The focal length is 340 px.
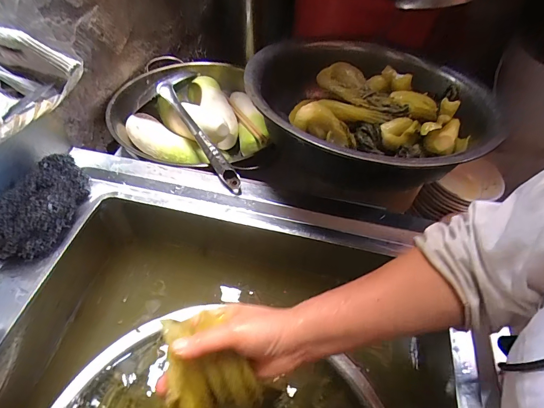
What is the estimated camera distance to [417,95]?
0.531 m

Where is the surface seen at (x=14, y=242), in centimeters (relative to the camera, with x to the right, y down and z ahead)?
(-31.1, 4.7, 41.6)

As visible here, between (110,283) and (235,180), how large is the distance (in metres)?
0.253

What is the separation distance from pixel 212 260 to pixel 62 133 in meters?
0.315

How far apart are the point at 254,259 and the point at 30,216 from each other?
330mm

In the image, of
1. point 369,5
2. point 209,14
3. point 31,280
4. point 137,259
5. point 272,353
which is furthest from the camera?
point 209,14

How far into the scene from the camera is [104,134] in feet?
2.299

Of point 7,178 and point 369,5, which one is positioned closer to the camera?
point 7,178

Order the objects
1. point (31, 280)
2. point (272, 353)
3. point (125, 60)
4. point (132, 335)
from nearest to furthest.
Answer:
point (272, 353) < point (31, 280) < point (132, 335) < point (125, 60)

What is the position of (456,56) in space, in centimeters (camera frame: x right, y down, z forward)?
(42.3, -33.9, 79.0)

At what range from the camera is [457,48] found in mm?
765

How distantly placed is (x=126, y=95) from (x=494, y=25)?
81.3 cm

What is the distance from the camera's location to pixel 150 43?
0.823 m

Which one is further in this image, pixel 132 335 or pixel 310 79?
pixel 310 79

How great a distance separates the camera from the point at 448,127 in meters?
0.488

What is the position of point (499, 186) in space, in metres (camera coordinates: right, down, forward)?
(0.528, -0.041, 0.803)

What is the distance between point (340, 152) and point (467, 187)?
55.8 cm

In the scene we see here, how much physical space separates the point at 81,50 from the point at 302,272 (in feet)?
1.816

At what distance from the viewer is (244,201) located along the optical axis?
52.3cm

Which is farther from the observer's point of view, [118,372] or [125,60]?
[125,60]

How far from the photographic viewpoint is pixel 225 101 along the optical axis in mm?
773

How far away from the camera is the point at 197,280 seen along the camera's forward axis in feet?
2.048

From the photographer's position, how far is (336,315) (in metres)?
0.311
